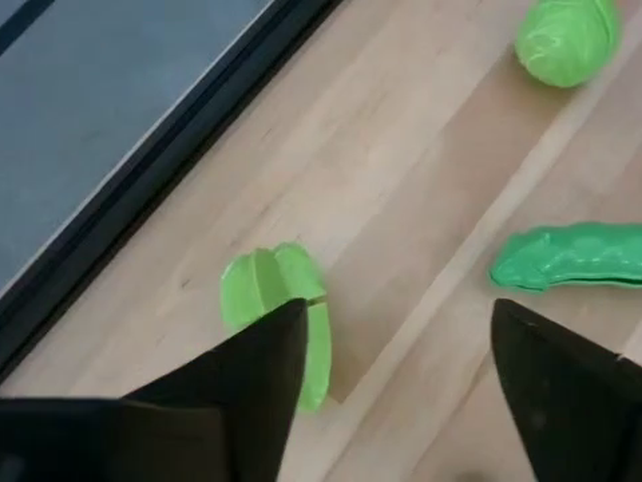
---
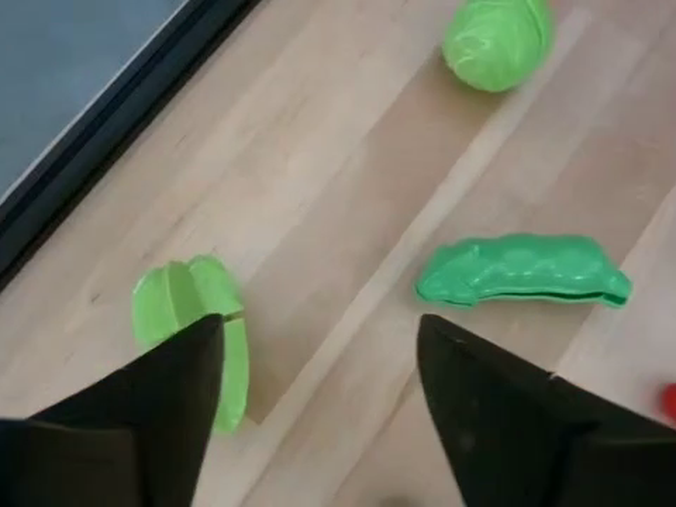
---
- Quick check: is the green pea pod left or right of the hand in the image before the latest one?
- right
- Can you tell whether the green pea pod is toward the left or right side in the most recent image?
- right
